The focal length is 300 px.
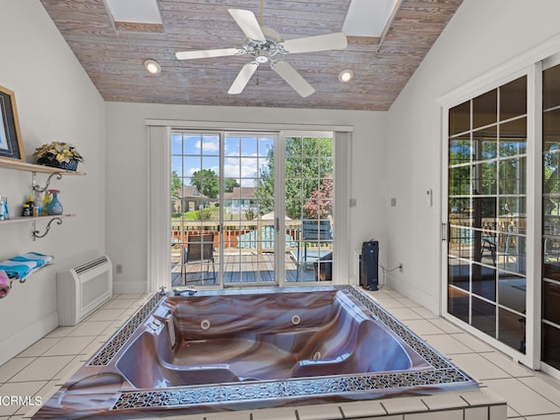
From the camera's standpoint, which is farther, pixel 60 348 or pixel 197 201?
pixel 197 201

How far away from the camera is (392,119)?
154 inches

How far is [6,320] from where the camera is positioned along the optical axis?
2.09 metres

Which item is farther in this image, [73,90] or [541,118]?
[73,90]

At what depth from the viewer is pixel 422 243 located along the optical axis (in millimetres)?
3291

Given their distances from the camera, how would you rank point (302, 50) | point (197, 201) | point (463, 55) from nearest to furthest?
point (302, 50), point (463, 55), point (197, 201)

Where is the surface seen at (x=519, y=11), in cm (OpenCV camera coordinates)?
(169, -141, 220)

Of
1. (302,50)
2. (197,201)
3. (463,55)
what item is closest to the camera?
(302,50)

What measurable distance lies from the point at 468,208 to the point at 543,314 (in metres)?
0.97

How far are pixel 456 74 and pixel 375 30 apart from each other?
91cm

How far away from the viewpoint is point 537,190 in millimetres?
2093

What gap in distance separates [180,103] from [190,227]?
1537 mm

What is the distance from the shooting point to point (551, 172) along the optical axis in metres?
2.04

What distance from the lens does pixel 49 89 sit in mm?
2570

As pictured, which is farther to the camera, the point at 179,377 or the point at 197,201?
the point at 197,201

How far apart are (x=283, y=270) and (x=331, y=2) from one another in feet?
9.63

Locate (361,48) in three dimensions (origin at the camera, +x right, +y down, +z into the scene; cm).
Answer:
(84, -166, 314)

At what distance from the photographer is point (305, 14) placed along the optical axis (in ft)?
9.04

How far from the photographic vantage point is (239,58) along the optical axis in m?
3.09

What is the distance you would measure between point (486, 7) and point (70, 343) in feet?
14.0

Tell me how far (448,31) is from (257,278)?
3417 mm

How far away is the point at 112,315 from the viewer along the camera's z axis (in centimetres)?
287

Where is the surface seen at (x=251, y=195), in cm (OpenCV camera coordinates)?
(-38, -19, 392)
